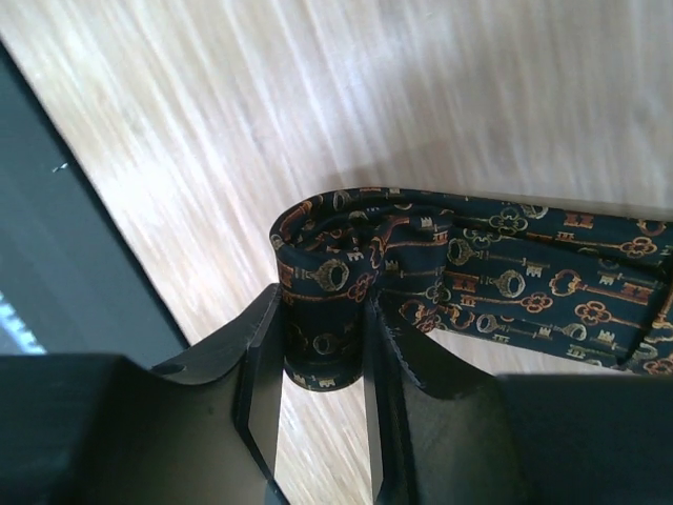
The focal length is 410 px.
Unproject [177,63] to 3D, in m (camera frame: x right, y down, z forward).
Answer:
(-0.061, -0.072, 0.156)

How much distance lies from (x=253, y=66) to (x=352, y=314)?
3.75 inches

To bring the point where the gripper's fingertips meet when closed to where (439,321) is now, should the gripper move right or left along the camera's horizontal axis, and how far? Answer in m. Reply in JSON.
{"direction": "right", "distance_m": 0.043}

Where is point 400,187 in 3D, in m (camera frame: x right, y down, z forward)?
(0.023, -0.024, 0.152)

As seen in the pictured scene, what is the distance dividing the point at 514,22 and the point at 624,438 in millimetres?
125

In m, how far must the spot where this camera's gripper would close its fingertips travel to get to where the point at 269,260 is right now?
0.047

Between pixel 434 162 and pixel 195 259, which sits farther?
pixel 195 259

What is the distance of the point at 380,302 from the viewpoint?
12.5cm

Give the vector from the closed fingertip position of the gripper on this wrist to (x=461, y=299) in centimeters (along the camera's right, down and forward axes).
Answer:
(5.0, 0.0, 0.8)

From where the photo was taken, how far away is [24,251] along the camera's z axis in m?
0.228

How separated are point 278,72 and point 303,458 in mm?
124

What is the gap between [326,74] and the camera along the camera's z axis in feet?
0.465

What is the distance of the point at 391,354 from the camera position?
9.1 centimetres

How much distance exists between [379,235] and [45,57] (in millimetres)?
161

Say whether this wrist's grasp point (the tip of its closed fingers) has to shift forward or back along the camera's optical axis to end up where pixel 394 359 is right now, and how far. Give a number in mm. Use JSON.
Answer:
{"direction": "back", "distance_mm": 62}

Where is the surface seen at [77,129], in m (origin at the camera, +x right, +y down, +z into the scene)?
(-0.117, -0.055, 0.183)

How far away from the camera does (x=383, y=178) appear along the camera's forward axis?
15.3 cm

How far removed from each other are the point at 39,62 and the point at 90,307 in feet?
0.417

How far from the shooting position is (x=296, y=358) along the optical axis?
8.5 cm

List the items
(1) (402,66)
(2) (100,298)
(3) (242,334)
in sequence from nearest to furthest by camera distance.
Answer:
(3) (242,334)
(1) (402,66)
(2) (100,298)

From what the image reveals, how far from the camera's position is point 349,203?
14.9 centimetres

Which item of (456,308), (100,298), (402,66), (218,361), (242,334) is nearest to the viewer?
(218,361)

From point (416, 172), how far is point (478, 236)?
0.032 metres

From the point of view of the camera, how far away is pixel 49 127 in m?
0.186

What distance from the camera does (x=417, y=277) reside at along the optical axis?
0.141 metres

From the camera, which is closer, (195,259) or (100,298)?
(195,259)

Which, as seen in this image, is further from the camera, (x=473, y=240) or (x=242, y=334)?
(x=473, y=240)
